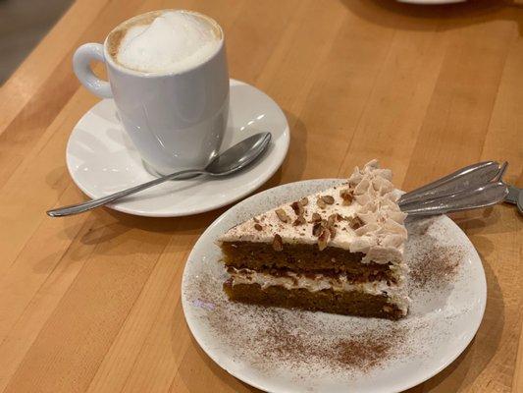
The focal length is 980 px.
1. Can you tell how far the white saucer @ (126, 168) is from the camera? A rough figure will do. Answer in a sentence.
I'd estimate 69 centimeters.
2. What distance separates the metal fork @ (458, 191) from the camera? A rough figure will do. Answer in a sentence.
I'd estimate 63 centimeters.
3. How far into the scene is the white ceramic mug, counting from the camera? A rough figure will do. Answer in a sentence.
It's about 64 centimeters away.
4. If I'm looking through this camera, how far away is the spoon bowl? A rough figure will do. Tell me briefly.
About 68 centimeters from the camera.
